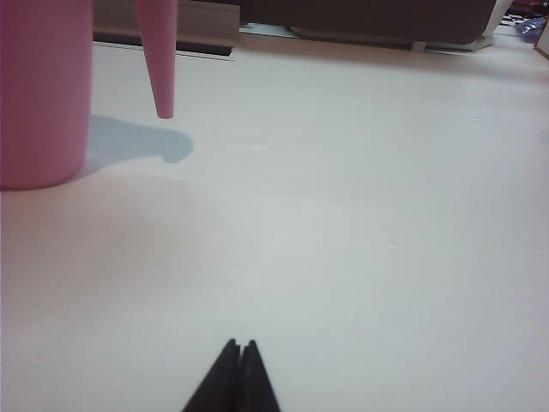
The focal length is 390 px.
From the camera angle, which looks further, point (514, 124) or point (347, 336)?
point (514, 124)

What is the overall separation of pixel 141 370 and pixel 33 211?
16.9cm

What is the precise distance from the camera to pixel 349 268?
0.28 metres

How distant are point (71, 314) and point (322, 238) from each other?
176mm

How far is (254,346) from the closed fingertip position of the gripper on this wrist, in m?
0.13

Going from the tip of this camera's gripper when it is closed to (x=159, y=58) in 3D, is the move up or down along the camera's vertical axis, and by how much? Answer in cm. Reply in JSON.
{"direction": "up", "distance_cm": 14.6}

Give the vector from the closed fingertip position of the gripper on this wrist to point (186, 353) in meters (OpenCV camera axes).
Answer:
(-0.043, 0.046, 0.124)

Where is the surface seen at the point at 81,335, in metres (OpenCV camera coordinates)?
(-0.112, 0.074, 0.223)

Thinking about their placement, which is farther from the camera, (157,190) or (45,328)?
(157,190)

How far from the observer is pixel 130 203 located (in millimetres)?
317

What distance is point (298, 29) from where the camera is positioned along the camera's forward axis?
0.71 m

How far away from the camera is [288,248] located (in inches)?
11.44

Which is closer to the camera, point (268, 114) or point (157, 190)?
point (157, 190)

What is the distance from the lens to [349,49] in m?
0.70

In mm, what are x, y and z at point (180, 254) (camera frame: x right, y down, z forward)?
(-70, 35, 278)

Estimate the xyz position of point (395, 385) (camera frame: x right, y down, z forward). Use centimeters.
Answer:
(6.4, 9.9, 21.4)

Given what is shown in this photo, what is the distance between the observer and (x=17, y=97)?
0.861ft

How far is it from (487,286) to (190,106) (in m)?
0.36

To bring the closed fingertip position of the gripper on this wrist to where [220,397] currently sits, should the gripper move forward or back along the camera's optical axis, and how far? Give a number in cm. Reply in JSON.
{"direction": "back", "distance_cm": 1.8}

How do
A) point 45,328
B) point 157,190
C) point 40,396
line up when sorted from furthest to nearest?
point 157,190 → point 45,328 → point 40,396

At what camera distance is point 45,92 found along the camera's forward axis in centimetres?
27.1

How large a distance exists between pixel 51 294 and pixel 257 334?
130mm

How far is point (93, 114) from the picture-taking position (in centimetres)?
43.4

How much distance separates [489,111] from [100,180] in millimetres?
487

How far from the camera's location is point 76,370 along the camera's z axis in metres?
0.21

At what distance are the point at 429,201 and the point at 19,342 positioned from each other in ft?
1.05

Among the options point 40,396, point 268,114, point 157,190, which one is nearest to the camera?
point 40,396
